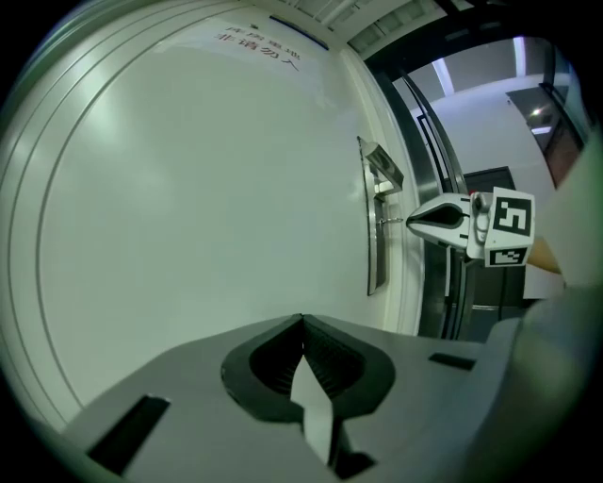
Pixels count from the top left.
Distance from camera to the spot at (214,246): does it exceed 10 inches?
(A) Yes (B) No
(B)

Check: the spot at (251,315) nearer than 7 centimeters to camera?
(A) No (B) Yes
(A)

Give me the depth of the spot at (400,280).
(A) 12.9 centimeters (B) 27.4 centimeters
(B)

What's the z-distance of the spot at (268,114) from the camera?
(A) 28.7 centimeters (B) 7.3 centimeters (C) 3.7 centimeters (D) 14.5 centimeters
(D)

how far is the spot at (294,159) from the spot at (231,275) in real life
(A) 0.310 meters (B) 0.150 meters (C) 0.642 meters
(B)

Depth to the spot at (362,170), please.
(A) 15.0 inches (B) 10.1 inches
(B)

